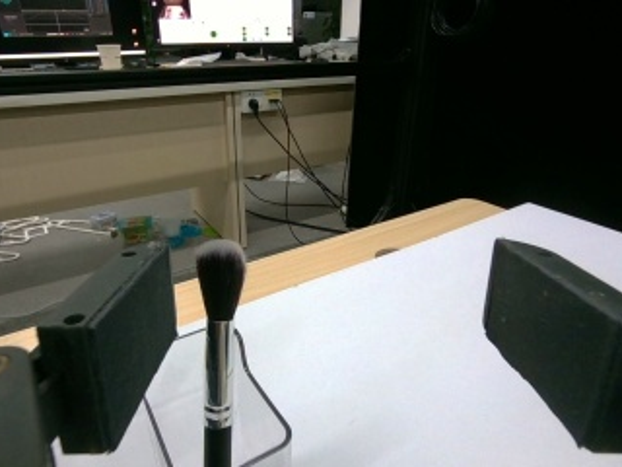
Estimate how far from the lens point (278, 47) is. Depth: 1.82 meters.
How far away does point (282, 131) sit from the point where this was shot? Estimated at 1.67 meters.
Could you estimate how far point (516, 197) is from the camera? It's 1.18 meters away.
Tell me which of point (173, 53) and point (290, 378) sits nearer to the lens. Point (290, 378) sits closer.
depth of point (45, 32) relative to point (504, 187), how much more About 0.40 meters further away.
